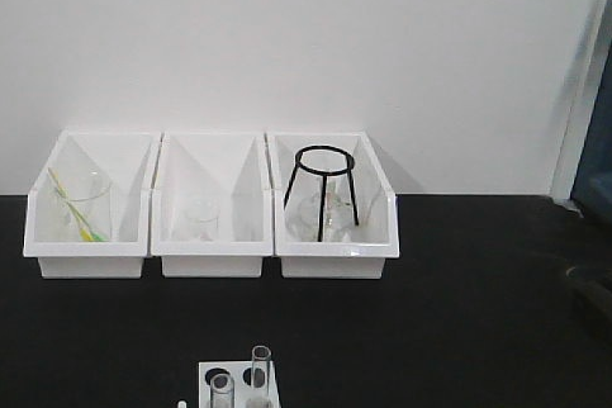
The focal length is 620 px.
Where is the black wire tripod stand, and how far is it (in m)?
(344, 171), 0.970 m
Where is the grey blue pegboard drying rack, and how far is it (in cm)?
(601, 188), 93.7 cm
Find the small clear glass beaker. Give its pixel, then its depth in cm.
(203, 217), 93.1 cm
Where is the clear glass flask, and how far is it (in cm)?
(338, 210), 90.0 cm
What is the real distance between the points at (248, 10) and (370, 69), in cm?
20.1
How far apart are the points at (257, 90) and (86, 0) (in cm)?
28.1
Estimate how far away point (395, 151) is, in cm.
97.9
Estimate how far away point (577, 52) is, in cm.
91.6
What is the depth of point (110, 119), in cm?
95.9
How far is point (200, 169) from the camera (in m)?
0.981
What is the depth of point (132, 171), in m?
0.982
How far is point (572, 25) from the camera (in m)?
0.901
